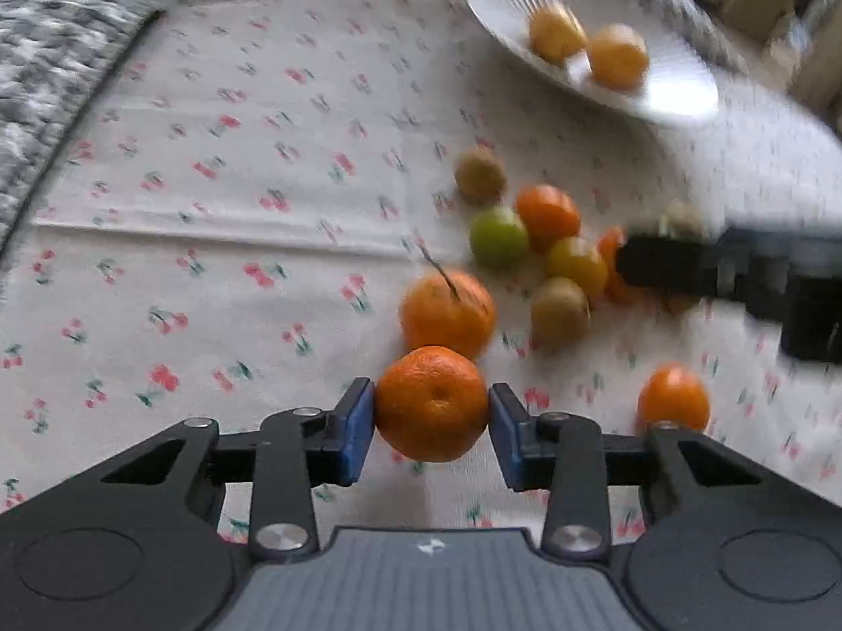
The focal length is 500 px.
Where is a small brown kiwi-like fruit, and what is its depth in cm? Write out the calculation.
Position in the image: (480, 174)
Opposite edges: (456, 183), (503, 168)
Apparent size = √((503 - 456)² + (183 - 168)²) = 49 px
Actual size ≈ 2.6 cm
Distance from the camera = focal length × actual size / apparent size = 500 × 2.6 / 49 = 26.5 cm
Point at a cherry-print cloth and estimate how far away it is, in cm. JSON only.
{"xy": [219, 249], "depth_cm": 21.7}
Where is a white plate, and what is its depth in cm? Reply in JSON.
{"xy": [678, 95], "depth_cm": 34.7}
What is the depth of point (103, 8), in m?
0.243
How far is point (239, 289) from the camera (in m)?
0.208
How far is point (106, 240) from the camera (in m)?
0.204
